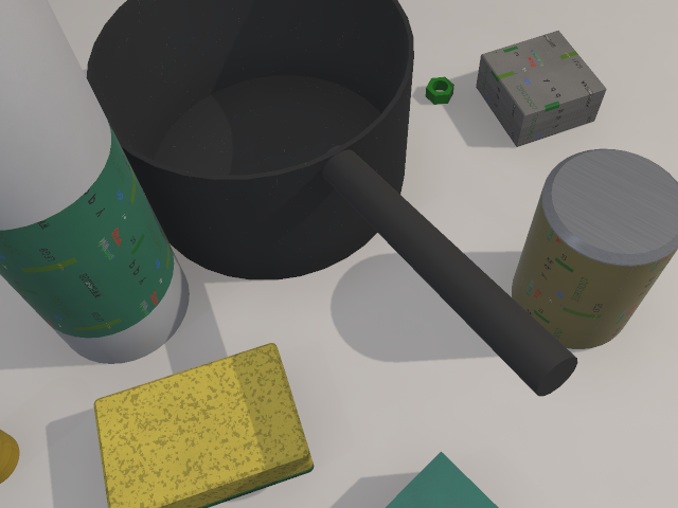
### Tell me which of the can near (596, 245) and the nut near (440, 85) is more distant from the lens.
The nut

### What's the camera's distance to the sponge near (202, 434)?
14.7 inches

### How much more remote from the camera is point (194, 12) than point (461, 434)?
3.5 inches

### How far does the camera sit from point (478, 248)?
18.4 inches

### Find the distance between the pot near (281, 115) and the camera.
21.1 inches

### Point (194, 12) is how far from point (3, 192)?
10.1 inches

### Taking depth into account, what's the distance between the sponge near (202, 434) and the nut near (440, 85)?
12.9 inches

### Is point (3, 192) more remote from the camera than point (231, 436)?
No

